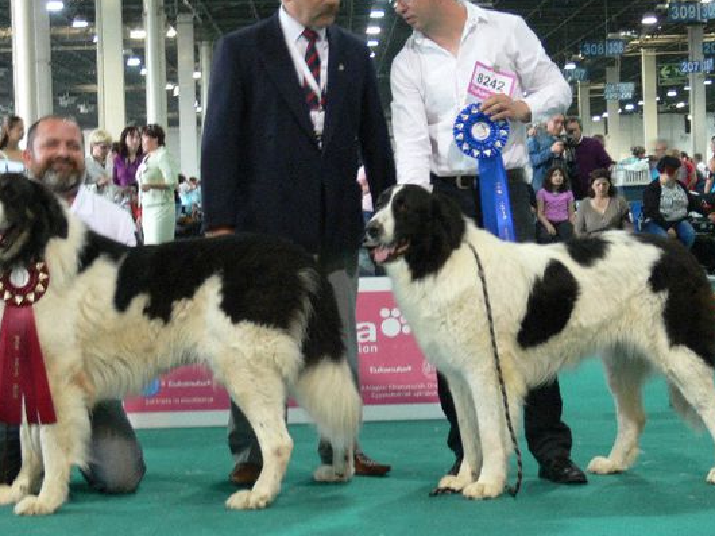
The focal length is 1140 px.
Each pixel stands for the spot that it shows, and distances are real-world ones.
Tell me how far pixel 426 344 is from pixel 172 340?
984 mm

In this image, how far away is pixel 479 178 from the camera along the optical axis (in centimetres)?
476

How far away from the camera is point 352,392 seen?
14.5 feet

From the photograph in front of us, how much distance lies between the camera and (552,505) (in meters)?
4.25

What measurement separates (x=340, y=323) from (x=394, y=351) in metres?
2.14

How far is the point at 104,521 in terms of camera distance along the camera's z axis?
163 inches

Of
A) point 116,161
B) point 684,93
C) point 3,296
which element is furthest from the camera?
point 684,93

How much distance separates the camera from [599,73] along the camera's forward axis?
169 feet

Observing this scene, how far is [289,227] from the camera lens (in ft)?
15.6

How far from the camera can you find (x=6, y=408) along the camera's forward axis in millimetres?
4364

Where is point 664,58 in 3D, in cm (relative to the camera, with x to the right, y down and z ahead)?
(1308, -892, 4873)

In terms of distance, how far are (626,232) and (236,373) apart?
1700mm

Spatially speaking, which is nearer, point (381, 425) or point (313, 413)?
point (313, 413)

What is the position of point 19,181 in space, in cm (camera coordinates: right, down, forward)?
(-125, -32, 416)

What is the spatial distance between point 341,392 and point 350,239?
0.83m

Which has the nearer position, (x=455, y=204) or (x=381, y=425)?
(x=455, y=204)

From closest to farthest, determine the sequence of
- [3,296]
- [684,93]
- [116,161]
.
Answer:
[3,296] → [116,161] → [684,93]

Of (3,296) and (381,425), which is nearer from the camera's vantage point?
(3,296)

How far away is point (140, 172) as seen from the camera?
12676mm

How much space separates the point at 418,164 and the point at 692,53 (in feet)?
103

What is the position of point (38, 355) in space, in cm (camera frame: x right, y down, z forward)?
(-120, 33, 425)

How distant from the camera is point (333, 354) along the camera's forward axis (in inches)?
174

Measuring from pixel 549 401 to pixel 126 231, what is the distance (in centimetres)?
200
